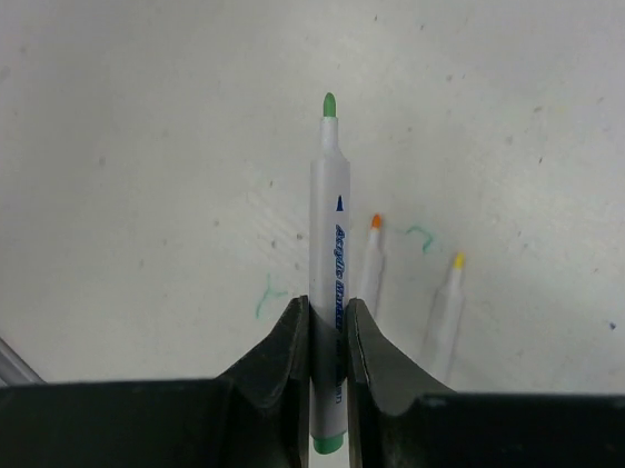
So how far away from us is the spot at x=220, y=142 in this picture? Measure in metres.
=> 0.25
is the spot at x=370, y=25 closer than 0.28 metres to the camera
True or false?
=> true
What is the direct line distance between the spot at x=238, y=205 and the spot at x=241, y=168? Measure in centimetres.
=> 2
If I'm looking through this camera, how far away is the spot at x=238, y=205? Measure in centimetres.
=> 25
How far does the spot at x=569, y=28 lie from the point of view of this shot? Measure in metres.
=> 0.20
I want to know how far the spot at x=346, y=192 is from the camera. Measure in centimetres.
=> 13
